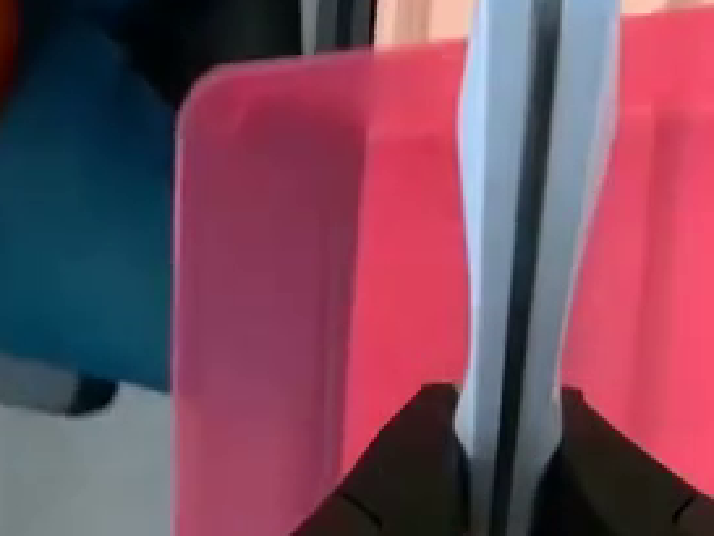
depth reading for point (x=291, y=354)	27.8 centimeters.
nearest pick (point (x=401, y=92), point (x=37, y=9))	Point (x=401, y=92).
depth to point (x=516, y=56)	6.3 centimeters.
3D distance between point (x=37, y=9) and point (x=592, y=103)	60.5 centimeters.
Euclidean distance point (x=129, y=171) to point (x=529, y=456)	55.7 centimeters.
